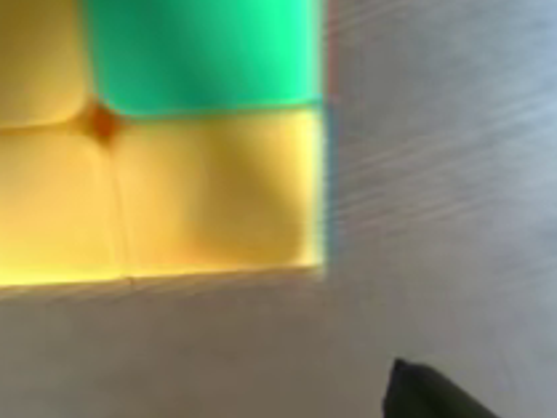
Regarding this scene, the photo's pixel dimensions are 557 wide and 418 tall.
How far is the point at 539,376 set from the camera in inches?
8.27

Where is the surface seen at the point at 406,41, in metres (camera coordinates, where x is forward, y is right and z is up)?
(0.153, 0.021, 0.029)

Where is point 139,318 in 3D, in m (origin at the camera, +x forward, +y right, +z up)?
(0.188, -0.030, -0.023)

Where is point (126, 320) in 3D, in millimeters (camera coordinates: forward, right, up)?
(188, -33, -24)

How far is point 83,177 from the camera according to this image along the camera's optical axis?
3.89 inches

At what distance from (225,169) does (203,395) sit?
116 millimetres

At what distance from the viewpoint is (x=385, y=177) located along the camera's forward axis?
0.561 ft

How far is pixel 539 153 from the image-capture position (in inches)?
6.75

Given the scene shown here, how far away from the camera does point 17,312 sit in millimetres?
184

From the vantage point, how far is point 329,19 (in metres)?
0.149

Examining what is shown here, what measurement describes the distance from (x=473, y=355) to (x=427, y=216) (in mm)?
41

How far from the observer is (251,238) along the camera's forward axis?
107 mm

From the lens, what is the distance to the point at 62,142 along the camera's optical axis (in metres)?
0.096

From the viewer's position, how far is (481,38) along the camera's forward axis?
6.08 inches

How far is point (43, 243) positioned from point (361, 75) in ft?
0.238

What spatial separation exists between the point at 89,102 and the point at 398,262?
0.341 ft
